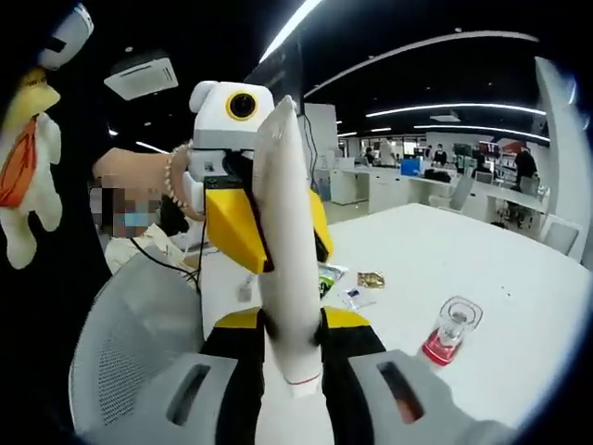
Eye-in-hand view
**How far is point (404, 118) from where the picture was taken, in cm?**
450.5 centimetres

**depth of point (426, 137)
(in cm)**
457.7 centimetres

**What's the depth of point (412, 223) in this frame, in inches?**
29.0 inches

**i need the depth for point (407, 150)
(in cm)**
491.3 centimetres

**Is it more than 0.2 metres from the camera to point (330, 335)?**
no

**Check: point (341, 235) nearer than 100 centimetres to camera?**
yes

